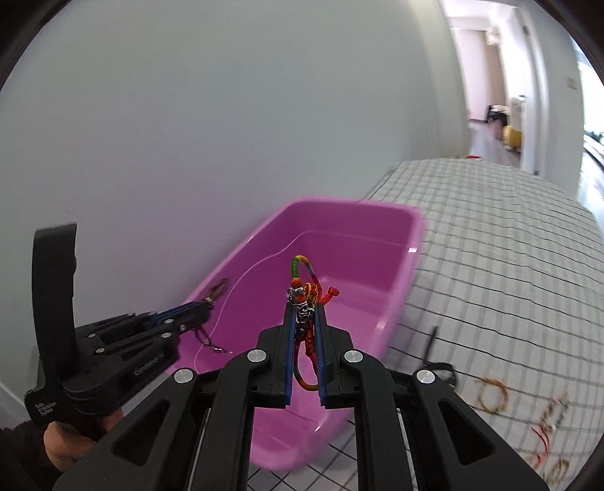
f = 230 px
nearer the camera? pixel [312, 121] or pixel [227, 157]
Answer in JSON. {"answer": "pixel [227, 157]"}
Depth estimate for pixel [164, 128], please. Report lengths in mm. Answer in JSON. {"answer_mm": 245}
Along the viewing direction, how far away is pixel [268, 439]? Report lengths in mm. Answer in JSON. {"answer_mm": 284}
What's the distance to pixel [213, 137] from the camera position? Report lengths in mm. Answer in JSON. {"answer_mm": 306}
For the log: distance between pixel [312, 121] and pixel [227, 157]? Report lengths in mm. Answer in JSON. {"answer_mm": 233}
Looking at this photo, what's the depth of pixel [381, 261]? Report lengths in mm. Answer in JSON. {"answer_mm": 393}
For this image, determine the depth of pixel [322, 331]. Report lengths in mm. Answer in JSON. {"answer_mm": 98}
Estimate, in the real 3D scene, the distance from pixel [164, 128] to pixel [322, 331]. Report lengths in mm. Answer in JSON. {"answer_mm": 327}
